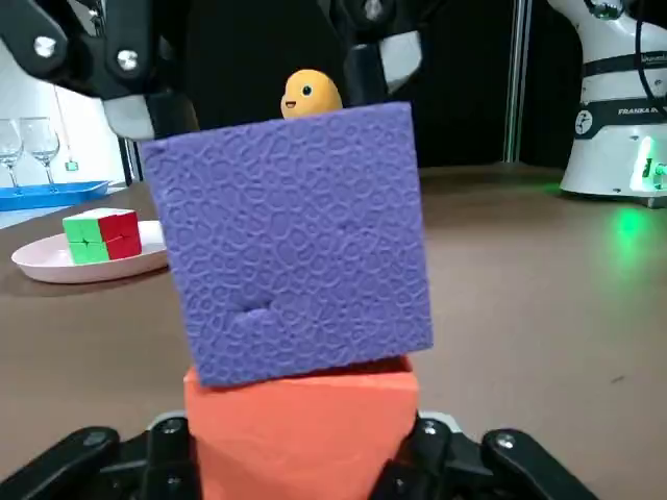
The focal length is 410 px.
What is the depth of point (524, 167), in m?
1.135
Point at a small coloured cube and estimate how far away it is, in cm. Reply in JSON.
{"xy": [102, 234], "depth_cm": 39.7}
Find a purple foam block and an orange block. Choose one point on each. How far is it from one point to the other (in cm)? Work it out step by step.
Purple foam block: pixel (290, 218), depth ≈ 8.6 cm
Orange block: pixel (316, 436), depth ≈ 10.0 cm
Gap across the image ≈ 5.3 cm
Depth gap = 10.0 - 8.6 = 1.4 cm
Total distance = √(gap across the image² + depth gap²) = √(5.3² + 1.4²) = 5.5 cm
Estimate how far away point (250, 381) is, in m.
0.095
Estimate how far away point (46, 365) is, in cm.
24.2
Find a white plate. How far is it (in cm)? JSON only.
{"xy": [52, 252], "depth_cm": 44.0}
